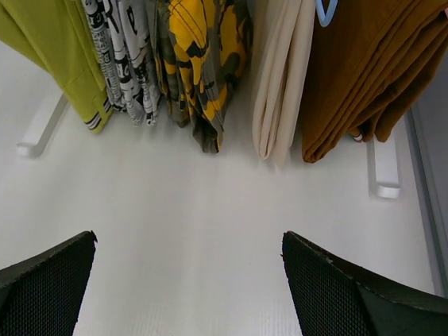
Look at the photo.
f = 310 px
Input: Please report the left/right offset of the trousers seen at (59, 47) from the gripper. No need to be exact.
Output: left 0.16 m
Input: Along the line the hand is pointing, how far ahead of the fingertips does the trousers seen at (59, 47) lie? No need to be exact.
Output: 0.29 m
